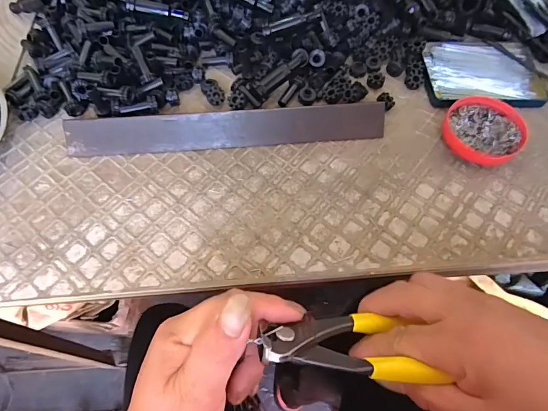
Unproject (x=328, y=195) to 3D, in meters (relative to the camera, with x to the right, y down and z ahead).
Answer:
(0.052, -0.010, 0.352)

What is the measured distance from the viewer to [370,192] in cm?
35.5

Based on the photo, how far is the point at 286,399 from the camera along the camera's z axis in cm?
77.4

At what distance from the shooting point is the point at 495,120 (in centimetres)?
38.8

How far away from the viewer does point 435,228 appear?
0.337 meters

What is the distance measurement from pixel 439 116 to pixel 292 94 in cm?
16.4

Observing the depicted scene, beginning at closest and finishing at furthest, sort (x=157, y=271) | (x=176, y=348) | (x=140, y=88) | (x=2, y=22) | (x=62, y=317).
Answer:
(x=176, y=348), (x=157, y=271), (x=140, y=88), (x=2, y=22), (x=62, y=317)

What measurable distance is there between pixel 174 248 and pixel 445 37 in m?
0.401

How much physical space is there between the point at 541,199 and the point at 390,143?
0.497ft

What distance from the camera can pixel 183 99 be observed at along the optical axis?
0.413 m

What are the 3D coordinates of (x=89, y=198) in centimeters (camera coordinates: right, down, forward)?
(-17.4, -0.7, 34.6)

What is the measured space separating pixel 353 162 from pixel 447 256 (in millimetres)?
124

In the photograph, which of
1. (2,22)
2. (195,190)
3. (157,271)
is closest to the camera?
(157,271)

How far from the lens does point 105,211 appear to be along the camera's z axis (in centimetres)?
34.0

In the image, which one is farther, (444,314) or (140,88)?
(140,88)

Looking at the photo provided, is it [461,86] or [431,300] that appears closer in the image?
[431,300]

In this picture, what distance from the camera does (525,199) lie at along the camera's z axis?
0.357 m

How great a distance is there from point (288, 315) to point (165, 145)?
23.4 centimetres

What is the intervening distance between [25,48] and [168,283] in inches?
13.67

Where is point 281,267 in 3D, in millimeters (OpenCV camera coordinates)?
(6, 53, 315)

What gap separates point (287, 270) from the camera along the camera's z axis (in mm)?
314

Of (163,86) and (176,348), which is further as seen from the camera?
(163,86)

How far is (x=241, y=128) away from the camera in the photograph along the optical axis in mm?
373
